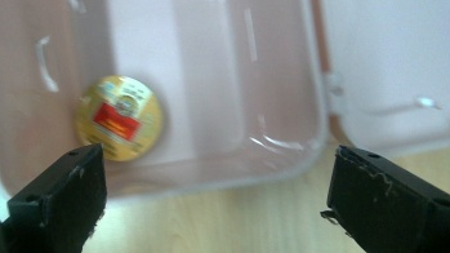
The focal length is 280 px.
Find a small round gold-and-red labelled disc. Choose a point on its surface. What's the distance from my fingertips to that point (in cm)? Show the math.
Where the fingertips would meet: at (211, 163), depth ≈ 11.2 cm
Small round gold-and-red labelled disc: at (119, 116), depth ≈ 24.4 cm
Ahead = object depth − fingertip depth = 24.4 − 11.2 = 13.2 cm
Right of the fingertips ≈ -6.9 cm
Down from the fingertips ≈ -3.3 cm
Total distance = √(ahead² + right² + down²) = √(13.2² + (-6.9)² + (-3.3)²) = 15.3 cm
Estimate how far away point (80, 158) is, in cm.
8.3
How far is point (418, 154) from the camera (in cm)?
26.7
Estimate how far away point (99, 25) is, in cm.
24.9
